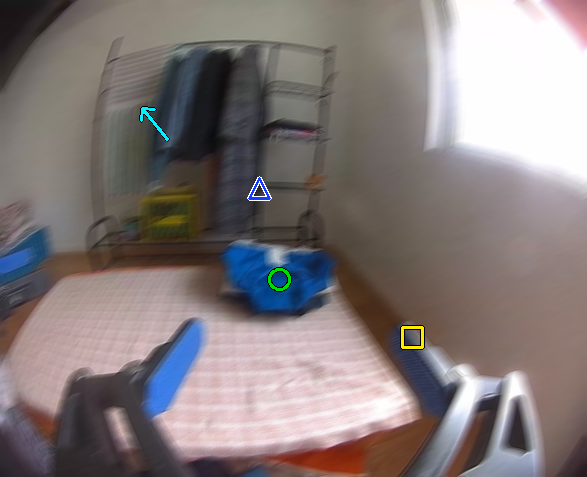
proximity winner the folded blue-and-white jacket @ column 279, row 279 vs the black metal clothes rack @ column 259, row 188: folded blue-and-white jacket
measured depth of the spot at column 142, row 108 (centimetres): 84.6
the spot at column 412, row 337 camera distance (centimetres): 8.6
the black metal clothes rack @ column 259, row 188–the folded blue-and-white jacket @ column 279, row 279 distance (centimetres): 80.3
